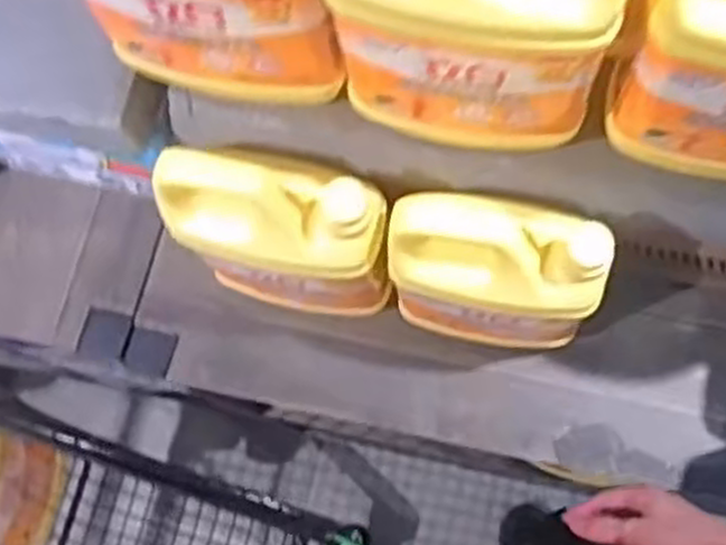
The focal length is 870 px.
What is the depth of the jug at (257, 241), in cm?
61.9
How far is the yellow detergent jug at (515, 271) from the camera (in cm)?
61.9
